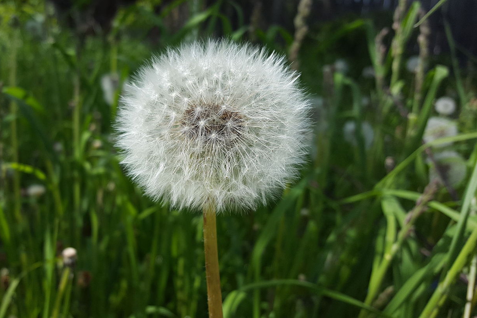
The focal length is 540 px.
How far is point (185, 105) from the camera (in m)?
0.155
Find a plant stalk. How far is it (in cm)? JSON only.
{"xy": [212, 264], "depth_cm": 13.4}
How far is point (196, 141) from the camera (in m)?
0.147
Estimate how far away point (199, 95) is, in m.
0.156
